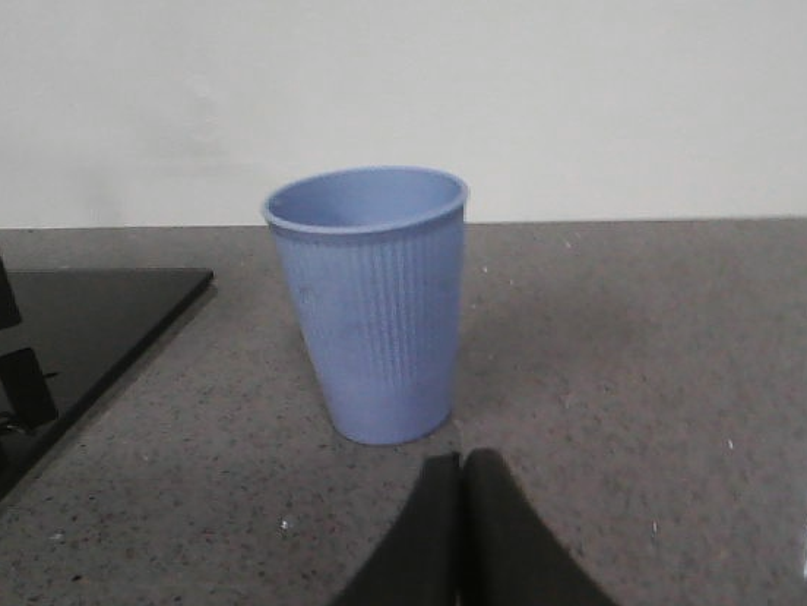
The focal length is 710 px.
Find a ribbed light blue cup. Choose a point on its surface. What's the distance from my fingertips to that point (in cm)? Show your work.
Where the fingertips would meet: at (473, 506), depth: about 11.7 cm
Ribbed light blue cup: at (367, 237), depth: about 25.0 cm
Ahead = object depth - fingertip depth = 25.0 - 11.7 = 13.3 cm
Right of the fingertips: about -3.6 cm
Down from the fingertips: about -5.7 cm
Straight-line distance = sqrt(ahead^2 + right^2 + down^2) = sqrt(13.3^2 + (-3.6)^2 + (-5.7)^2) = 14.9 cm
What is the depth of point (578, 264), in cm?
47.4
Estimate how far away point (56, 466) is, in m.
0.32
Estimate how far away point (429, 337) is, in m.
0.28
